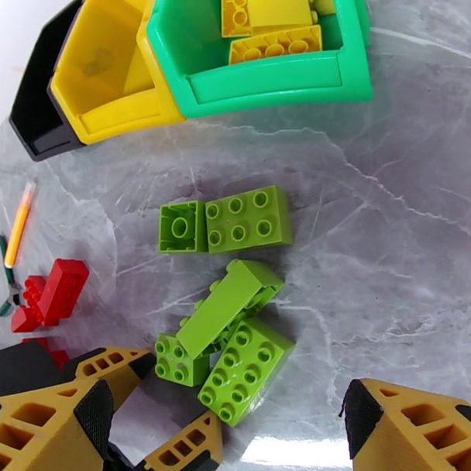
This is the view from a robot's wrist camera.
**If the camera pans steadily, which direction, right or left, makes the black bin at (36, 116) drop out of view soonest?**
right

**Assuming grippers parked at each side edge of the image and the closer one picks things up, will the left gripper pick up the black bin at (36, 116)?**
yes

